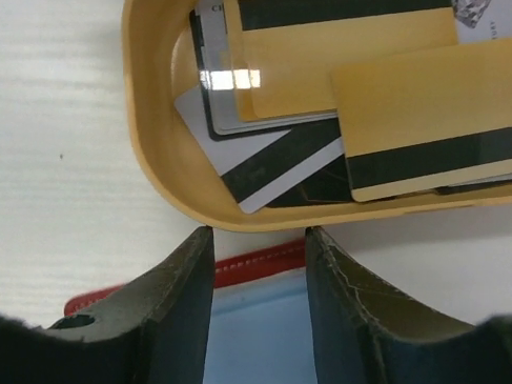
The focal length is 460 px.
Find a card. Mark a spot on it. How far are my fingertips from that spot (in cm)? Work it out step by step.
Where the fingertips would meet: at (258, 233), depth ~ 15.0 cm
Card: at (444, 115), depth ~ 17.9 cm
Forward = object depth - fingertip depth = 17.9 - 15.0 = 2.9 cm
Right of the fingertips ~ 7.3 cm
Down from the fingertips ~ -4.3 cm
Straight-line distance = sqrt(forward**2 + right**2 + down**2) = sqrt(2.9**2 + 7.3**2 + (-4.3)**2) = 9.0 cm
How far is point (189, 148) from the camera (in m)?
0.175
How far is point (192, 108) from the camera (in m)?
0.176
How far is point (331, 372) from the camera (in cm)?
8.8
